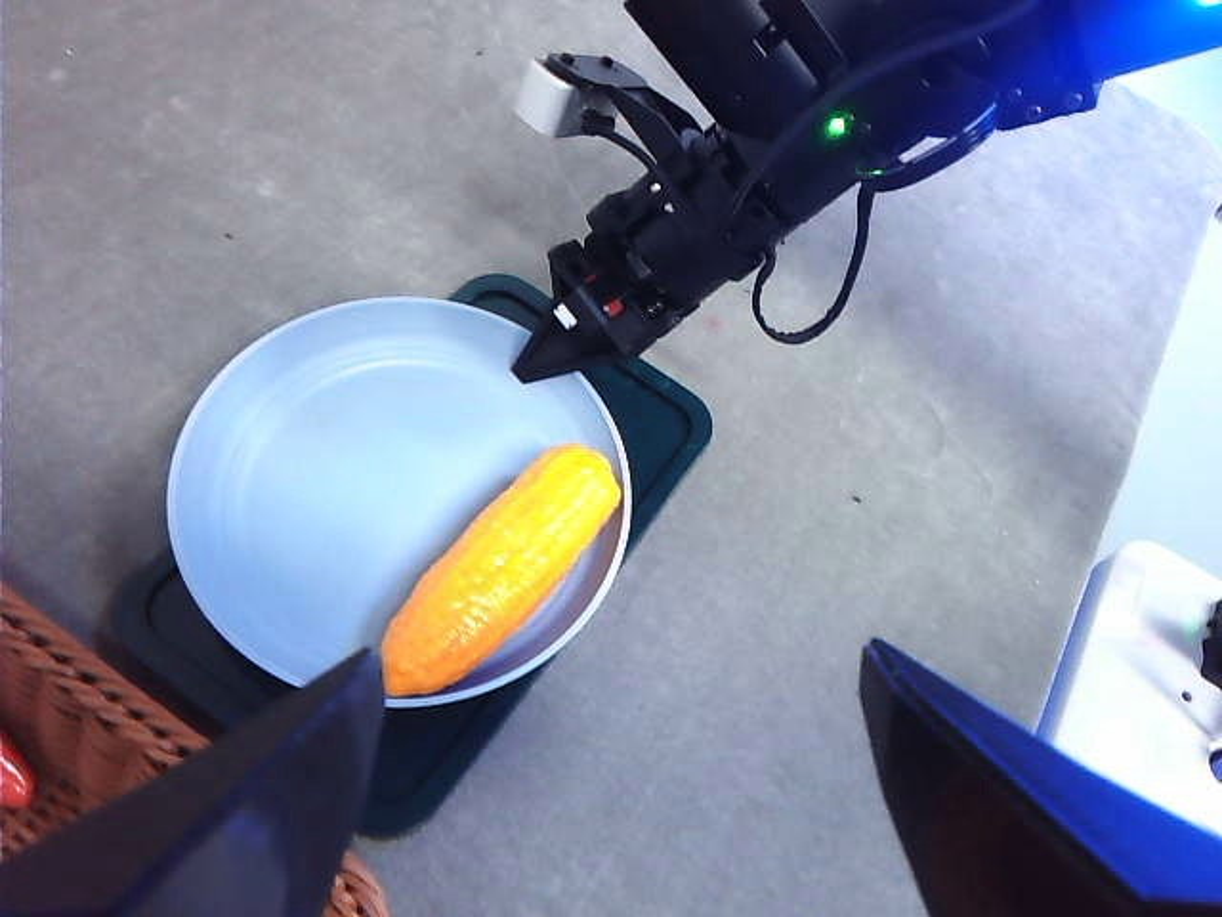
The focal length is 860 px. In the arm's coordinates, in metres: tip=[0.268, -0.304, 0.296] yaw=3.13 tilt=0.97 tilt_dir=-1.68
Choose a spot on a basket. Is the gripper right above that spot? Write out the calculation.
Basket: pixel (96, 736)
Where the gripper would land: below the image
Gap right in the image ~ -0.157 m
Gap up in the image ~ 0.048 m
Image right, in the arm's axes = (cos(yaw), sin(yaw)) = (cos(3.13), sin(3.13)) = (-1.000, 0.012)
Image up, in the arm's axes = (-sin(yaw), cos(yaw)) = (-0.012, -1.000)
Move = gap right * image right + gap up * image up = -0.157 * (-1.000, 0.012) + 0.048 * (-0.012, -1.000) = (0.156, -0.050) m
Goal = tip + move = (0.268, -0.304) + (0.156, -0.050) = (0.424, -0.354) m
Distance to move = sqrt(0.156**2 + (-0.050)**2) = 0.164 m
Lined up (within 0.02 m)? 0.164 >= 0.02, so no
